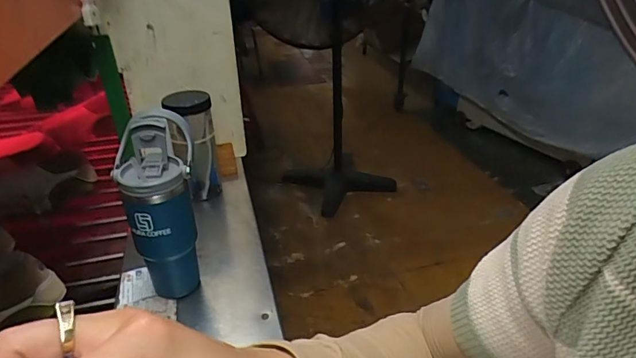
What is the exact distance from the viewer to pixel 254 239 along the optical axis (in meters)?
0.798

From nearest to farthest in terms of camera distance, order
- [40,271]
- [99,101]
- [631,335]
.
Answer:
[631,335]
[40,271]
[99,101]

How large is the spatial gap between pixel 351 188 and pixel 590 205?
2.140 metres

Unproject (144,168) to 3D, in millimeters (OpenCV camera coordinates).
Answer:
(-237, -14, 601)

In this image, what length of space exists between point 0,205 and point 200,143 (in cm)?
49.0

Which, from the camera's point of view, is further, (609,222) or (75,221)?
(75,221)

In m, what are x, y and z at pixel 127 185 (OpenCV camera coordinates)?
(-0.245, 0.008, 0.567)

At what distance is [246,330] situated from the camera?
0.624 meters

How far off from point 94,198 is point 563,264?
103.3 cm

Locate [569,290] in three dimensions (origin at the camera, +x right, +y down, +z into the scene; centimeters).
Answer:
(12.8, 5.7, 22.5)

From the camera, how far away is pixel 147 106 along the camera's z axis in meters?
0.973

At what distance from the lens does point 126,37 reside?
89.7 centimetres

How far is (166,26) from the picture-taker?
0.894 meters

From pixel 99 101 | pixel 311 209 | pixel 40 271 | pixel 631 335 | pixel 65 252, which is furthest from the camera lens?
pixel 311 209

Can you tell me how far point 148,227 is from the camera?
0.596 m

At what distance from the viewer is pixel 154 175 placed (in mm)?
591

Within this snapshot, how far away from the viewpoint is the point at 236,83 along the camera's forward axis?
1.000 m

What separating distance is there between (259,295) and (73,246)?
47.6cm

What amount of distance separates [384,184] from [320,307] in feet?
3.188

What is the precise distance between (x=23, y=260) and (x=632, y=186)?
72.1 centimetres

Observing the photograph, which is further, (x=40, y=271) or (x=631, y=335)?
(x=40, y=271)

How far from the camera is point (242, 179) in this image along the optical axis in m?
1.041

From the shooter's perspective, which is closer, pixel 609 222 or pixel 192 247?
pixel 609 222
